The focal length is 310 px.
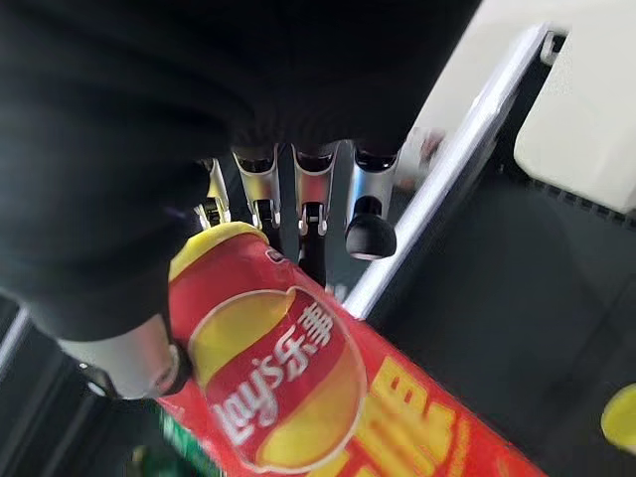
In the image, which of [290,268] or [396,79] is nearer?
[396,79]

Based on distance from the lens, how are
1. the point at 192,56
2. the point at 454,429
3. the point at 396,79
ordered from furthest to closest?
the point at 454,429
the point at 396,79
the point at 192,56

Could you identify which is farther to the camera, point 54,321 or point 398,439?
point 398,439

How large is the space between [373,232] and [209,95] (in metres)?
0.085

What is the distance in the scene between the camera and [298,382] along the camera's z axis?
8.7 cm

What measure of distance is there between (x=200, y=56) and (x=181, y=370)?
3.12 inches

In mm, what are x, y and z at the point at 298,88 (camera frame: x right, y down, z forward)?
(-1, -33, 62)

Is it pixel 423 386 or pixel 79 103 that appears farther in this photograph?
pixel 423 386

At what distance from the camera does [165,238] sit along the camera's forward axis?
58 mm

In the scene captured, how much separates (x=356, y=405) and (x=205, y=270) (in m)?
0.059

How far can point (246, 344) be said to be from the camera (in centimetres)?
8.9

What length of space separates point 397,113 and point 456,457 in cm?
9.2

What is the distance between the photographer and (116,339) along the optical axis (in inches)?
2.51

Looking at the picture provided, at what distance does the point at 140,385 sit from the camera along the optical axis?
0.079 meters

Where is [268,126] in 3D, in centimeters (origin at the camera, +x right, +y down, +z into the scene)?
(-0.8, -2.8, 7.0)

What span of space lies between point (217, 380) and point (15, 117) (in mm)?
72

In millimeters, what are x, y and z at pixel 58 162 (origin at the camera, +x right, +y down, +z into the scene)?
(-36, -14, 47)

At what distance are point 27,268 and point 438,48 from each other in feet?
0.276

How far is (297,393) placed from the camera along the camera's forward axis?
8.5 cm

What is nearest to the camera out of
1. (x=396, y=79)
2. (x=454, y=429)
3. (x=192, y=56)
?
(x=192, y=56)

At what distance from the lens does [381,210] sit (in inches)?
5.20

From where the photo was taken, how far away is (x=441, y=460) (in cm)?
8.3

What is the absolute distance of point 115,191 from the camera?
51 mm
